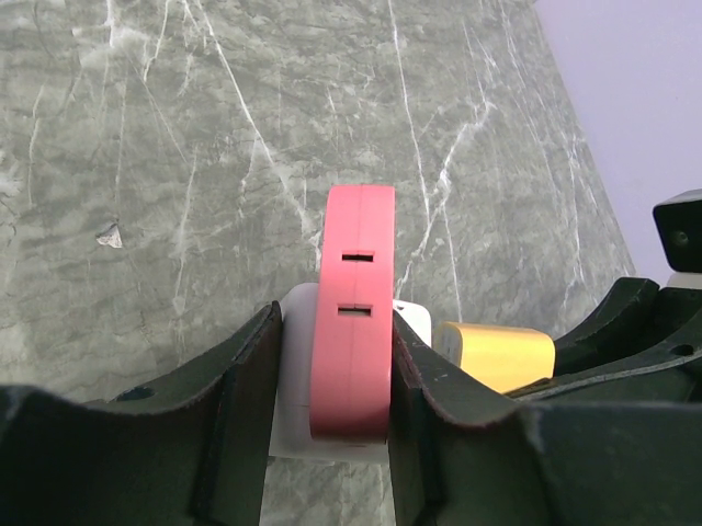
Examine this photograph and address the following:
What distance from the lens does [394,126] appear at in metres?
0.299

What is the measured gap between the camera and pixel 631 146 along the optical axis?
56.2 cm

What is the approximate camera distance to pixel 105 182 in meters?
0.166

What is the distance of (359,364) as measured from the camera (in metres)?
0.086

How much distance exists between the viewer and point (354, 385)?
85mm

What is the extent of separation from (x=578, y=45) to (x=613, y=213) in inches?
9.44

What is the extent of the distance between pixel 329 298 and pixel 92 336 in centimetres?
10.6

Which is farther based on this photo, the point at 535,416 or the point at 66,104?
the point at 66,104

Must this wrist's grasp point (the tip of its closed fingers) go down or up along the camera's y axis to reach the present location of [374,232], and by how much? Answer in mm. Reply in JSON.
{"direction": "up", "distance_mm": 25}

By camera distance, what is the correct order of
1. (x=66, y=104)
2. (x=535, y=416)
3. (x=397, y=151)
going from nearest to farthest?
(x=535, y=416)
(x=66, y=104)
(x=397, y=151)

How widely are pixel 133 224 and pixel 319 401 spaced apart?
12.3cm

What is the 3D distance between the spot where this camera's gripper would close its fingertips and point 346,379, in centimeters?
6.4

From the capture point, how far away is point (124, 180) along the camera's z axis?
171 millimetres

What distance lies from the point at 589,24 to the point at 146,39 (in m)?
0.612

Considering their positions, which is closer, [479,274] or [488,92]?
[479,274]

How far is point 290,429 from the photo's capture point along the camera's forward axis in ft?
0.388

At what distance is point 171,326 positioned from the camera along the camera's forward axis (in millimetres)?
167

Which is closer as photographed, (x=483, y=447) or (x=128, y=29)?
(x=483, y=447)

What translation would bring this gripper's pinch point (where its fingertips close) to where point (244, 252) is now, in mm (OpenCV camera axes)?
(-42, -24, 48)

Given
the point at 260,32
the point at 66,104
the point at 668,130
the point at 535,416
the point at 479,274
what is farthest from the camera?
the point at 668,130

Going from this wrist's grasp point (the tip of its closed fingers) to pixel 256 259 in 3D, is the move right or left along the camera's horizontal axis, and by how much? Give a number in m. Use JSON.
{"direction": "left", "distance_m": 0.037}

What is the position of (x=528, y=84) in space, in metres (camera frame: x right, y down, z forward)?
(0.206, -0.209, 0.492)

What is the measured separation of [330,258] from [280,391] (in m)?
0.051

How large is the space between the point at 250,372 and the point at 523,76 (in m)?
0.515

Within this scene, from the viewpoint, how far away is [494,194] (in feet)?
1.195

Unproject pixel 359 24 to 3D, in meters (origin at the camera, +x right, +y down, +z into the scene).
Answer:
(0.007, -0.174, 0.307)

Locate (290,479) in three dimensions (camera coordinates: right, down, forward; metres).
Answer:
(-0.025, 0.090, 0.181)
